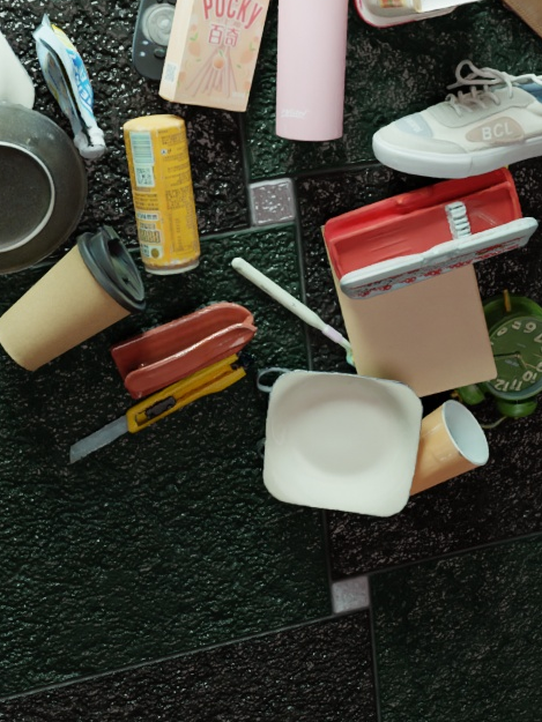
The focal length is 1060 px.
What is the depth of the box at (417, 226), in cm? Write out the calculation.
Edges: (330, 264), (518, 202)
True size across the view ≈ 19.7 cm
Apparent size = √((518 - 330)² + (264 - 202)²) = 198 px
Depth = focal length · true size / apparent size = 1060 · 19.7 / 198 = 105.5 cm
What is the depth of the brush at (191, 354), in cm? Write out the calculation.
Edges: (121, 376), (252, 314)
True size across the view ≈ 14.7 cm
Apparent size = √((252 - 121)² + (376 - 314)²) = 145 px
Depth = focal length · true size / apparent size = 1060 · 14.7 / 145 = 107.5 cm
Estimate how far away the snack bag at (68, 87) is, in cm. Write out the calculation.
Edges: (43, 15), (101, 156)
True size across the view ≈ 12.9 cm
Apparent size = √((101 - 43)² + (156 - 15)²) = 152 px
Depth = focal length · true size / apparent size = 1060 · 12.9 / 152 = 90.0 cm
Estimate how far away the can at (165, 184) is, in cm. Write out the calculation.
Edges: (151, 115), (175, 273)
True size across the view ≈ 15.4 cm
Apparent size = √((175 - 151)² + (273 - 115)²) = 160 px
Depth = focal length · true size / apparent size = 1060 · 15.4 / 160 = 102.0 cm
